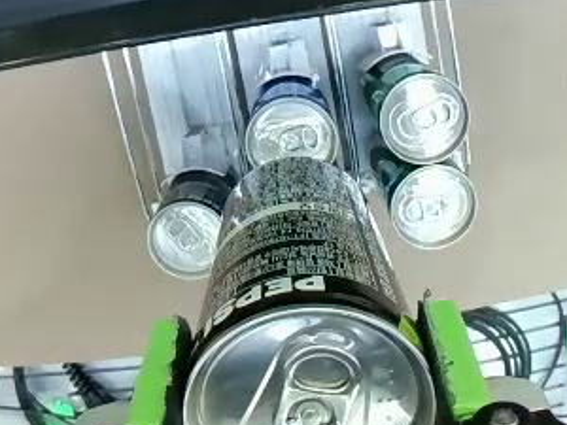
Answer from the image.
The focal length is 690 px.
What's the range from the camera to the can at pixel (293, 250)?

15.5 centimeters

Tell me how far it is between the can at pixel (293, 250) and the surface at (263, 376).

3.3 centimeters

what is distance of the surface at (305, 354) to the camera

13.2 centimeters

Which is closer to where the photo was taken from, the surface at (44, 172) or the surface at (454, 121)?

the surface at (454, 121)

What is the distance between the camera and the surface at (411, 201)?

38.9 centimeters

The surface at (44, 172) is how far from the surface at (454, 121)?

33.2 centimeters

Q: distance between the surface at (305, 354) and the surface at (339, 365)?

0.7 centimeters

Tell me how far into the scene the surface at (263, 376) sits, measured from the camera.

13.3 centimeters

